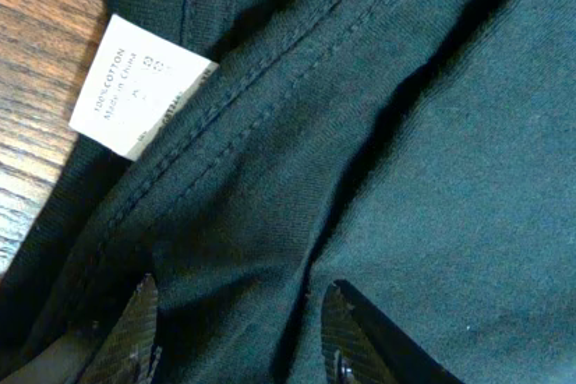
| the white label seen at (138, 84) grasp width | 0.8 inches. |
